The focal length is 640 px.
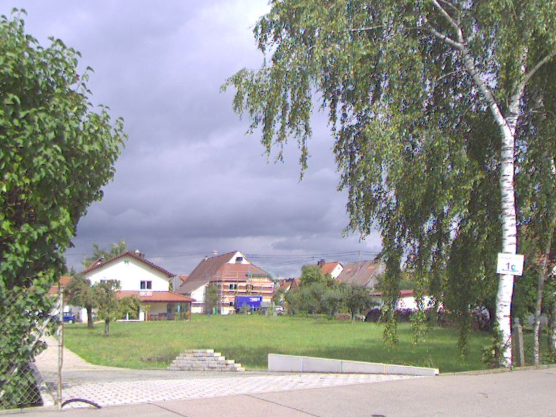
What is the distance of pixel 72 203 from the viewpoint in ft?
26.1

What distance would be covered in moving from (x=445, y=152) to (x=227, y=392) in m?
9.72

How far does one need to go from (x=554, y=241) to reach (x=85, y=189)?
33.5 feet

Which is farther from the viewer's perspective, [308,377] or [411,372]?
[411,372]

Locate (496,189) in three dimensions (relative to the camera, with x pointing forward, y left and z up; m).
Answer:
(13.46, -4.33, 0.33)

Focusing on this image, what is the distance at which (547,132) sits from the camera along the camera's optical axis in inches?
525

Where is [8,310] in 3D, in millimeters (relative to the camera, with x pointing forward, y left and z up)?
(6741, 2945, -1066)

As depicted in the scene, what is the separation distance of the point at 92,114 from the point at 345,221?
8.13 meters

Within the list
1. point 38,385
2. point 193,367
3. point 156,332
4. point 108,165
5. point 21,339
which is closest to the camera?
point 21,339

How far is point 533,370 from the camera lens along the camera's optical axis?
11.2m

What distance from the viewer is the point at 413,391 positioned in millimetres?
8612

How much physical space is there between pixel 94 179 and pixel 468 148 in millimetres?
8689

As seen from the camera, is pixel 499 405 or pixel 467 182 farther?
pixel 467 182

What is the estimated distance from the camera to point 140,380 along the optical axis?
9804mm

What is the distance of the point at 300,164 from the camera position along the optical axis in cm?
1402

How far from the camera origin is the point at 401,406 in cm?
757

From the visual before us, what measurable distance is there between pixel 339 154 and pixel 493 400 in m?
7.66

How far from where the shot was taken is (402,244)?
14.5 m

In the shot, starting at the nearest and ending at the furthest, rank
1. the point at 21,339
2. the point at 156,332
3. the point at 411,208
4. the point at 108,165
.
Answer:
the point at 21,339 < the point at 108,165 < the point at 411,208 < the point at 156,332

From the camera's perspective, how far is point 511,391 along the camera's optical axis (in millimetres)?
8964

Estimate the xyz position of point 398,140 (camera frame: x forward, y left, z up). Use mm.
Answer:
(12473, -2210, 1191)

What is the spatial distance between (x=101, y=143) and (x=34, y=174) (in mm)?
980
